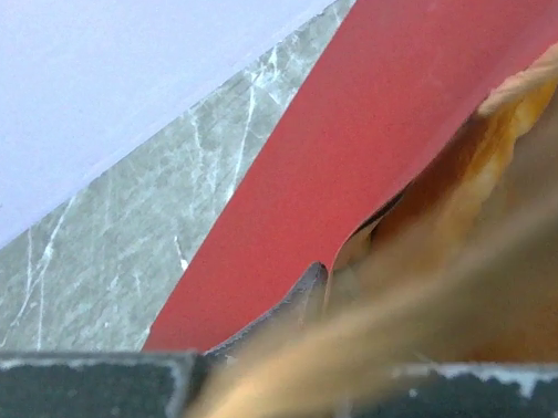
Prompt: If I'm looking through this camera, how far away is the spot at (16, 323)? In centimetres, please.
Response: approx. 52.7 cm

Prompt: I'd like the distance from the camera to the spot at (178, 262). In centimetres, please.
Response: approx. 44.6 cm

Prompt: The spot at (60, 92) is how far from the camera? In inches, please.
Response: approx. 17.7 in

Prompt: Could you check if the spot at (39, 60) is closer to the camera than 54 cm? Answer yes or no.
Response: yes

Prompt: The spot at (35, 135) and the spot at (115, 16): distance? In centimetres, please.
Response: approx. 14.7 cm

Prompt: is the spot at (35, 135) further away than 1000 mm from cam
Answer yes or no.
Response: no

